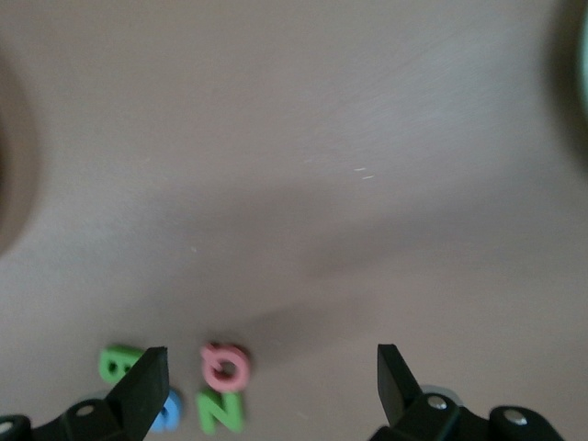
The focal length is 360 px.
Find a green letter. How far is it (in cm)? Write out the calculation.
Pixel: (223, 408)
Opposite edges: (198, 412), (241, 409)
Size in the image = sqrt((241 - 198)^2 + (412 - 409)^2) = 43 px
Real size ≈ 3.2 cm
Depth = focal length * real size / size in the image = 360 * 3.2 / 43 = 26.8 cm
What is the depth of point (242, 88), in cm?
23.3
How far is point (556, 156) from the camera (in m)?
0.229
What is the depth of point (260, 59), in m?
0.229
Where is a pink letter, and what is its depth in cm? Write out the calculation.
Pixel: (215, 356)
Opposite edges: (202, 369), (249, 366)
Size in the image = sqrt((249 - 202)^2 + (369 - 366)^2) = 47 px
Real size ≈ 3.5 cm
Depth = focal length * real size / size in the image = 360 * 3.5 / 47 = 26.8 cm
